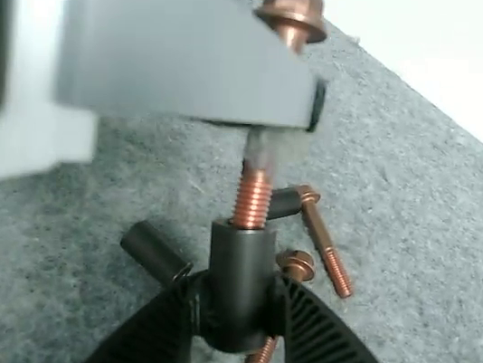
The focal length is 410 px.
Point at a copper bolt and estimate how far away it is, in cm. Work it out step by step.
Location: (318, 233)
Opposite edges: (304, 186), (344, 297)
Size in the image = √((344 - 304)² + (297 - 186)²) = 118 px
Real size ≈ 7.4 cm
Depth = focal length · real size / size in the image = 410 · 7.4 / 118 = 25.7 cm
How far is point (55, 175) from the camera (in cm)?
21.5
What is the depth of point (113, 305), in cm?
18.4
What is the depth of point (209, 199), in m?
0.24
